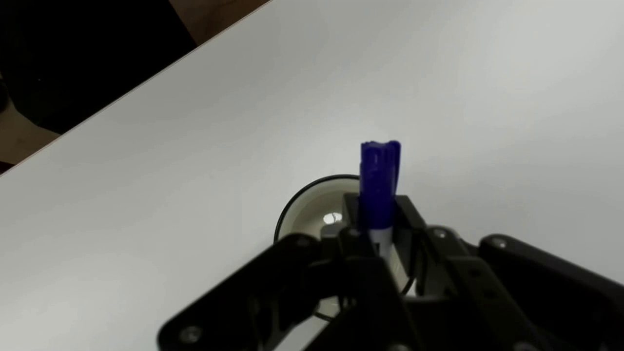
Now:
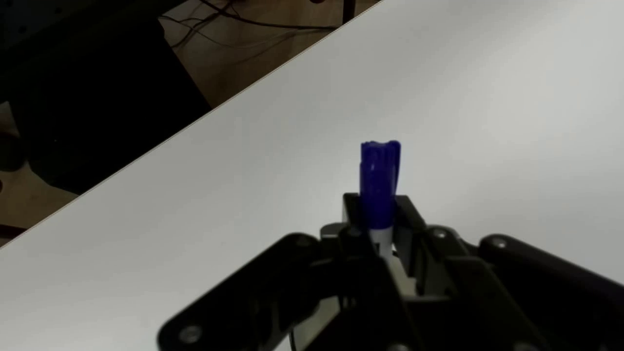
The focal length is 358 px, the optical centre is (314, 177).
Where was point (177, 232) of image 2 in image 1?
[166, 164]
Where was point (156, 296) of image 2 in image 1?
[150, 223]
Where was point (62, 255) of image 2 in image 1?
[55, 185]
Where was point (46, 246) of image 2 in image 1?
[39, 177]
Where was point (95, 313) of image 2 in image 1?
[92, 239]
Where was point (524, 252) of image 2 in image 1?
on the gripper
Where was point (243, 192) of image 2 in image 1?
[229, 126]
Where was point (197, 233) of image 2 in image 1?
[186, 165]
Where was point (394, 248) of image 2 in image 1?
moved
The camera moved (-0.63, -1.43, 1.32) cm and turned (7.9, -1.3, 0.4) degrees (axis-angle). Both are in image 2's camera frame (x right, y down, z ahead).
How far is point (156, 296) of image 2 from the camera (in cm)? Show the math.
In image 1: (150, 223)
Lens distortion: small
Corrected for the turn = (150, 223) rotated by (-7.9, 1.3, -0.4) degrees = (156, 275)
Disparity in y = 275 - 296 = -21 px
Pixels from centre = 275 - 177 = 98 px
Depth = (focal length · move down - pixels from centre · move ahead) / disparity = (358 · (-1.43) - 98 · 1.32) / (-21) = (-511.94 - 129.36) / (-21) = -641.3 / (-21) = 30.5 cm
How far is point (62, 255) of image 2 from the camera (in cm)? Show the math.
In image 1: (55, 185)
Lens distortion: small
Corrected for the turn = (55, 185) rotated by (-7.9, 1.3, -0.4) degrees = (64, 236)
Disparity in y = 236 - 255 = -19 px
Pixels from centre = 236 - 177 = 59 px
Depth = (focal length · move down - pixels from centre · move ahead) / disparity = (358 · (-1.43) - 59 · 1.32) / (-19) = (-511.94 - 77.88) / (-19) = -589.82 / (-19) = 31.0 cm
